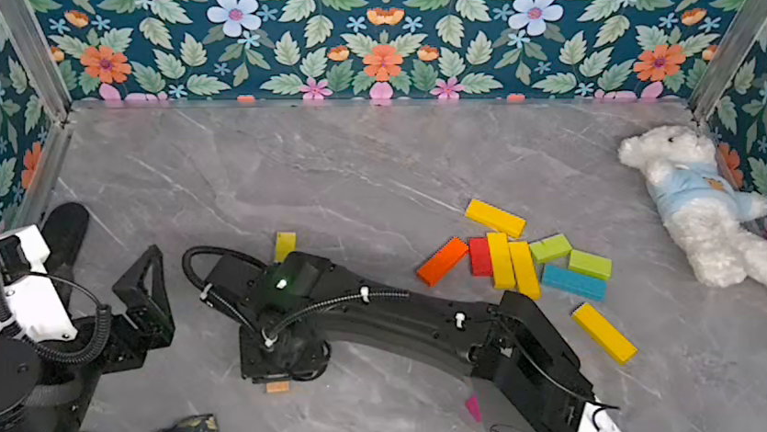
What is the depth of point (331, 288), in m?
0.654
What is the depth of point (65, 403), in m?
0.483
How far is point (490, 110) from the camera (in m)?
1.225
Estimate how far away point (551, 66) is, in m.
1.206
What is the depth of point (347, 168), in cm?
113.7
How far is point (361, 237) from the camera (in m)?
1.046
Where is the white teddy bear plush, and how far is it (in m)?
(697, 198), 0.985 m
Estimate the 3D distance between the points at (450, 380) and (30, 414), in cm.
33.7
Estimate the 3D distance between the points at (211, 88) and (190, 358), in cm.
51.2
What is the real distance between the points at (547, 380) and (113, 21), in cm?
88.8
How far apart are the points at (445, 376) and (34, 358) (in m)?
0.335
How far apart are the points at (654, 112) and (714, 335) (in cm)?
43.8
